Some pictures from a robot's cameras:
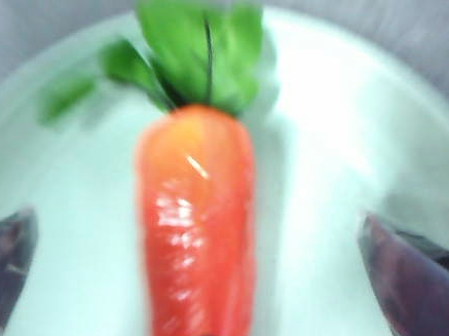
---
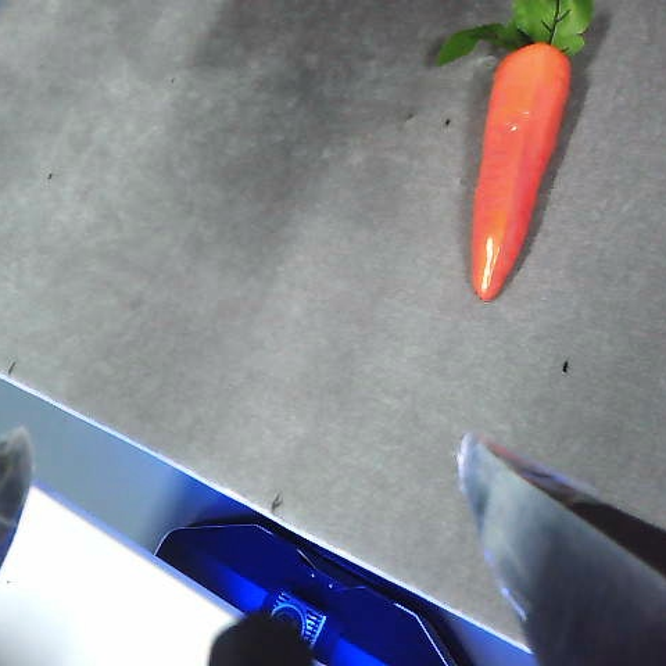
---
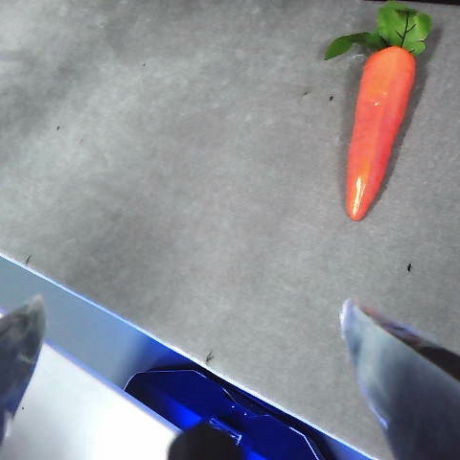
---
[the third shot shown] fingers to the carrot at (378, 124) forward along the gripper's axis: 22cm
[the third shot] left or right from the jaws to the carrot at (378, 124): Right
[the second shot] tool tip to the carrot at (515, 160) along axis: 22cm
